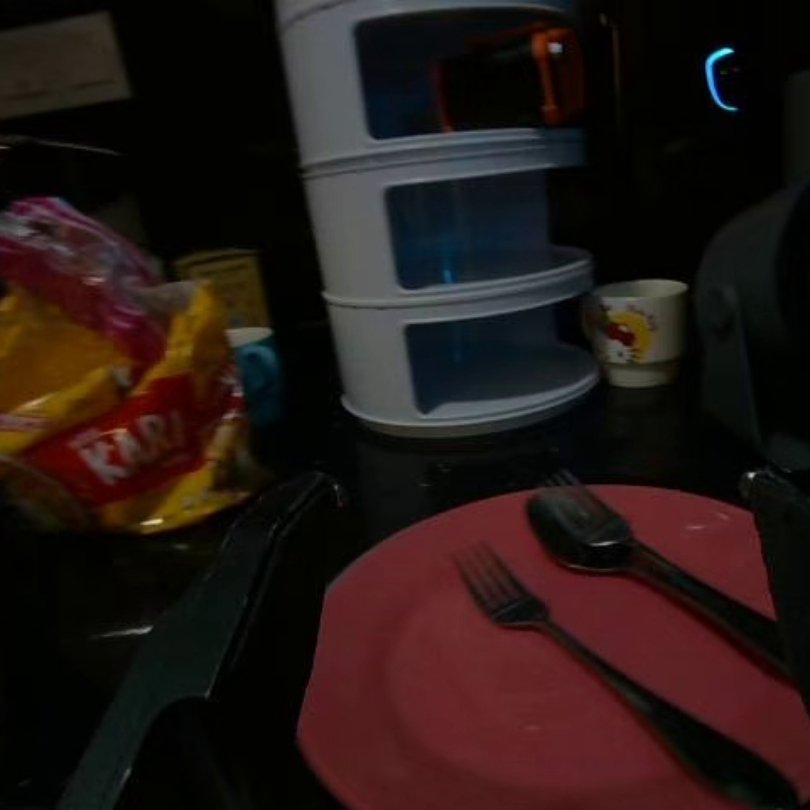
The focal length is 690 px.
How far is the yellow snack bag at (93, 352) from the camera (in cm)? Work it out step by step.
Actual size ≈ 20.4 cm
Edges: (64, 202), (128, 532)
Apparent size = sqrt((128 - 64)^2 + (532 - 202)^2) = 336 px
Distance = focal length * actual size / apparent size = 690 * 20.4 / 336 = 41.9 cm
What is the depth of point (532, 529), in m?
0.350
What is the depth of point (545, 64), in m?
0.454
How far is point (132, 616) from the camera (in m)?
0.348
